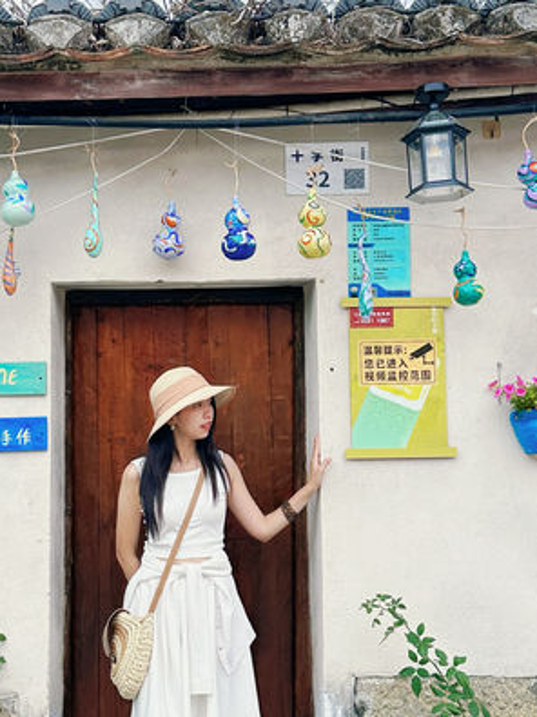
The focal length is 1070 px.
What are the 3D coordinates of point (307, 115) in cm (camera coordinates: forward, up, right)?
(451, 103, 16)

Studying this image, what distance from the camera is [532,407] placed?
4438 millimetres

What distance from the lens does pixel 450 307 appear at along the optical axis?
15.2ft

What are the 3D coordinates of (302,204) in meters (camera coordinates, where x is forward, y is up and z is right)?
(4.66, 0.67, 0.14)

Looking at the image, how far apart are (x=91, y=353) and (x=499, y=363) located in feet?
5.93

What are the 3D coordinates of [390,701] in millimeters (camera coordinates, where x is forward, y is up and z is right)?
(4428, -1417, 503)

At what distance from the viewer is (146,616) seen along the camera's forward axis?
4134mm

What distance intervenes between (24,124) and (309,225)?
1247 mm

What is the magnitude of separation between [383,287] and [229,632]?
1.58 m

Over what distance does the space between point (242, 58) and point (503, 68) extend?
3.34 feet

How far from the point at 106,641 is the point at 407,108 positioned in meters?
2.51

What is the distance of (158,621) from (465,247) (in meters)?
2.01

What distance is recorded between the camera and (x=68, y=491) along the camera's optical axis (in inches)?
188

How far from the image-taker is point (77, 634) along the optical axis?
479 cm

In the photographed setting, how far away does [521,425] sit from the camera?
14.7 feet

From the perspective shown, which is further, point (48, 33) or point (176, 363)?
point (176, 363)

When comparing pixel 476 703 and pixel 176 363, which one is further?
pixel 176 363

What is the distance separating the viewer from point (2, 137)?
460cm

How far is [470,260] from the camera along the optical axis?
4415 mm

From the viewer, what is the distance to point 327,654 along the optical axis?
447 cm
